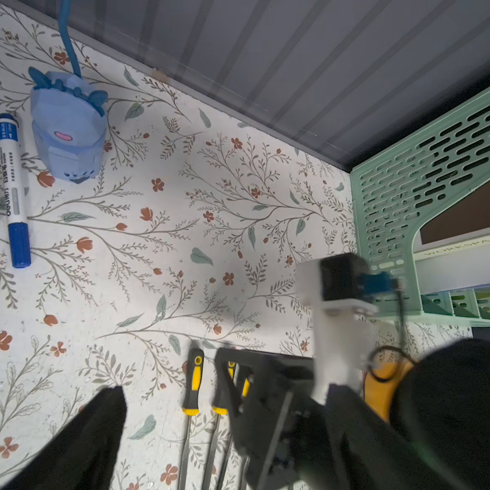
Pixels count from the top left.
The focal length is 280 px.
Operator: Which is nearer the gripper: the blue marker near (5,123), or the mint organizer near (427,170)? Use a full sentence.
Robot: Between the mint organizer near (427,170) and the blue marker near (5,123), the end-of-arm tool is nearest to the blue marker.
Operator: Measured only along the gripper's pointing direction, how far away from the fingertips is the black-and-yellow handle near (196,353)? Use a full sentence.
Robot: The gripper's remaining advance to be level with the black-and-yellow handle near (196,353) is 15.2 cm.
Operator: If the gripper were to line up with the black-and-yellow handle near (196,353), would it shift left or right? Use a full sentence.
Robot: To line up with the black-and-yellow handle near (196,353), the gripper must shift left.
